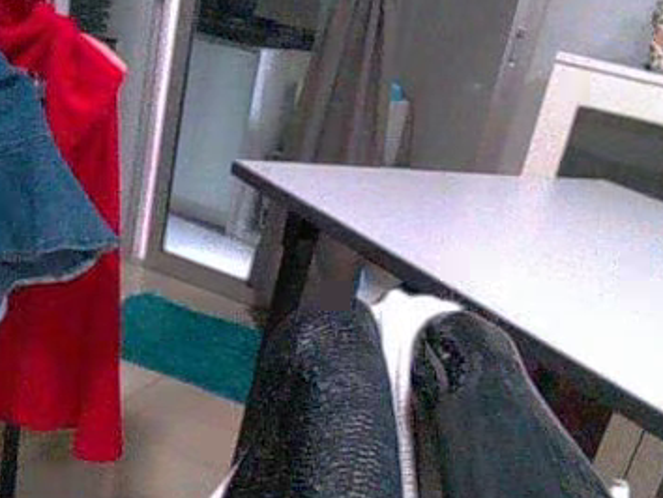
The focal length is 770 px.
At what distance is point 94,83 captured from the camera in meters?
0.845

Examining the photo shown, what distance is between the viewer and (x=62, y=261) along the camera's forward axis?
0.834 meters

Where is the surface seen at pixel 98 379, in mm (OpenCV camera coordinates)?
(-283, 159, 916)

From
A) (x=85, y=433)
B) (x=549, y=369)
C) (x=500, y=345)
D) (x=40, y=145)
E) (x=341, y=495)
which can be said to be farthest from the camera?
(x=85, y=433)

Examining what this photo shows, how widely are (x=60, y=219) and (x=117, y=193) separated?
0.129 m

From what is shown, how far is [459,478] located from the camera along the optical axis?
62 millimetres

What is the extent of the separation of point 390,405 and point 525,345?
1.553 ft

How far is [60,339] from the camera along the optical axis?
2.988 ft

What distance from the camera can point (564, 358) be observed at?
19.80 inches

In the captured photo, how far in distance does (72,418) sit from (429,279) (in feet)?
1.865

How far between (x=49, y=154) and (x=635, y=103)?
93.0 centimetres

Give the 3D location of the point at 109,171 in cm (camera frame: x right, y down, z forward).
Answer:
(-25.2, -8.7, 86.8)

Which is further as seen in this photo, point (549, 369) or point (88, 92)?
point (88, 92)

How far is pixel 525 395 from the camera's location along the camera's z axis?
2.86 inches

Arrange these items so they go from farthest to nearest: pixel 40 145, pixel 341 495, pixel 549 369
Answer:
pixel 40 145 → pixel 549 369 → pixel 341 495

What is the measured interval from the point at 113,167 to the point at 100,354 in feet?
0.738

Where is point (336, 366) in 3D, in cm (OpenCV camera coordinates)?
(0.1, 1.2, 7.6)

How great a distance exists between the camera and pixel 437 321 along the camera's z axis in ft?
0.285

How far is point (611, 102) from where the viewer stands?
1273 millimetres

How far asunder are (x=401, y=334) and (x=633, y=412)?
0.427m

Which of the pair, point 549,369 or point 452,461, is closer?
point 452,461

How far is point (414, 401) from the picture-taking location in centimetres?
8.0
